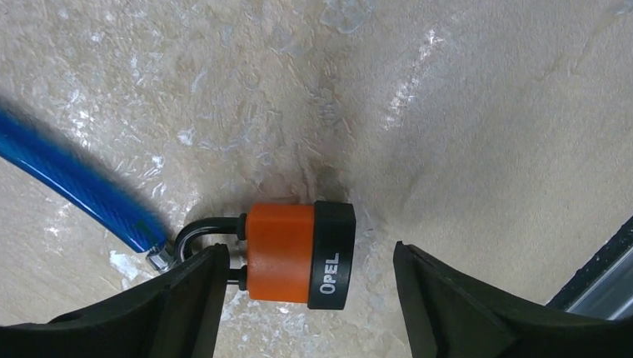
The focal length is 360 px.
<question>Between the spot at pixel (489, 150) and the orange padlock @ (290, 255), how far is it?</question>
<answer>The 3D distance between the orange padlock @ (290, 255) and the spot at pixel (489, 150) comes to 9.4 cm.</answer>
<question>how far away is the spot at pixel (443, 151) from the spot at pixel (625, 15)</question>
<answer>A straight line from the spot at pixel (625, 15) to the spot at pixel (443, 151) would be 8.2 cm long.</answer>
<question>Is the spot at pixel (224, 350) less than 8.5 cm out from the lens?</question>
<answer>no</answer>
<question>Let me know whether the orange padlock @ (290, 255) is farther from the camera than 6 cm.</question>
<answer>yes</answer>
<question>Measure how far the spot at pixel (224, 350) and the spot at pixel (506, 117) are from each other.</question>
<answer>From the spot at pixel (224, 350) to the spot at pixel (506, 117) it is 17.5 cm.</answer>
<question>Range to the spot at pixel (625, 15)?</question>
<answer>From the look of it, the spot at pixel (625, 15) is 13.5 cm from the camera.</answer>
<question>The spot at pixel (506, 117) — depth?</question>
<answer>The distance from the camera to the spot at pixel (506, 117) comes out to 14.8 cm.</answer>
